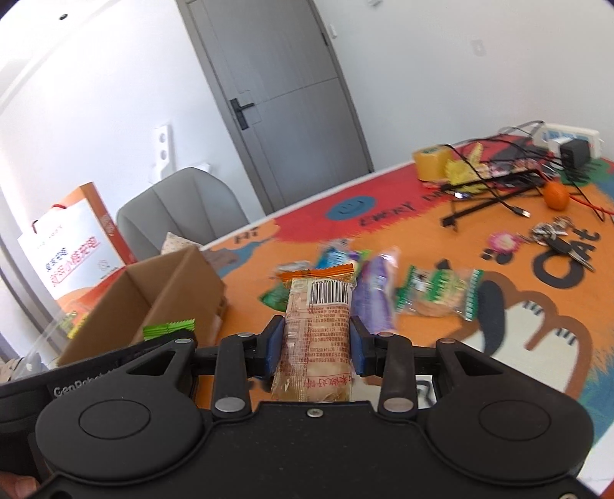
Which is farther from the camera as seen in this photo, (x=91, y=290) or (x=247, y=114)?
(x=247, y=114)

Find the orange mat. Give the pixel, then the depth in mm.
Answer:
(510, 307), 219 mm

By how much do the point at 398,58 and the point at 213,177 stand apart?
94.4 centimetres

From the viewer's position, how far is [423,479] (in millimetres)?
34

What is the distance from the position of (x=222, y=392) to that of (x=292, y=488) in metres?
0.033

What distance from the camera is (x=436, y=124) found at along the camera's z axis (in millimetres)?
1029

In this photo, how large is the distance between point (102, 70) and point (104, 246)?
189.8 cm

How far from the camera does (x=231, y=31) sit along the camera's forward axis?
1.431 metres

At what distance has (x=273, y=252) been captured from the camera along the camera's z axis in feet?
1.558

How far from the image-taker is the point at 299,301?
0.475ft

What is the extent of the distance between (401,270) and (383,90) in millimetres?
1360

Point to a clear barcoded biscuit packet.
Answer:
(319, 338)

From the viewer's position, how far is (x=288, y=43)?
1.553 meters

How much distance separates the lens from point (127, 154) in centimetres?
162.8

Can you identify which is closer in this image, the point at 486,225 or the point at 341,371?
the point at 341,371

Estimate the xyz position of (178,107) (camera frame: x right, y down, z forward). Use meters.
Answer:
(-0.922, -0.983, 1.593)

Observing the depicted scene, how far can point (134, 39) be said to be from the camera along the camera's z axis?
1264 mm

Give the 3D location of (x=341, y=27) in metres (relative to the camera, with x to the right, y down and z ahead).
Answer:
(0.159, -1.348, 1.317)
